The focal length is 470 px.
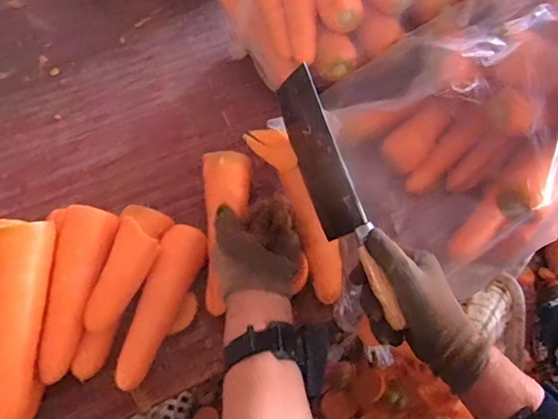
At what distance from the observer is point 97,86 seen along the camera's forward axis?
2.723 feet

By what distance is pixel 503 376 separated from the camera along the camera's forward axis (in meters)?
0.366

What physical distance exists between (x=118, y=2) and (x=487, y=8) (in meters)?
0.700

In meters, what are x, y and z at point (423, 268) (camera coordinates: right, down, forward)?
(0.132, 0.053, 0.407)

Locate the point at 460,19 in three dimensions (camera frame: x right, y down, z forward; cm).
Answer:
(22.9, -24.0, 54.0)

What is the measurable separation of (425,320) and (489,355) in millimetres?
61

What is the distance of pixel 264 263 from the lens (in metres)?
0.496

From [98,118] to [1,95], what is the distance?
0.179 meters

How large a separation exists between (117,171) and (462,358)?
0.535 m

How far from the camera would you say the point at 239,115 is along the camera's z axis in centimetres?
71.9

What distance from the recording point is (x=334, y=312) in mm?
538

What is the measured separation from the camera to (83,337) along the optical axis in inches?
21.62

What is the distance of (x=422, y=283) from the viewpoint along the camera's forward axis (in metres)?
0.395

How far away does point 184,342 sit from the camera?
1.834ft

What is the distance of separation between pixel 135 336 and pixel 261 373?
0.614 feet

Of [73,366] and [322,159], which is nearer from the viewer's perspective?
[322,159]

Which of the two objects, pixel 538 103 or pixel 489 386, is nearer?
pixel 489 386

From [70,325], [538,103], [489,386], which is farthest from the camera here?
[70,325]

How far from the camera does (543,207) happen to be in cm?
43.8

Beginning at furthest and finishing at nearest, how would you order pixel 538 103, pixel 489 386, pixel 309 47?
1. pixel 309 47
2. pixel 538 103
3. pixel 489 386

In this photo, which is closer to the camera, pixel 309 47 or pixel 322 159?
pixel 322 159

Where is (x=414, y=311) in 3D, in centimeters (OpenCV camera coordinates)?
(12.1, 8.9, 40.1)

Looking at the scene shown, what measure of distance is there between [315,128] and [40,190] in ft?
1.467
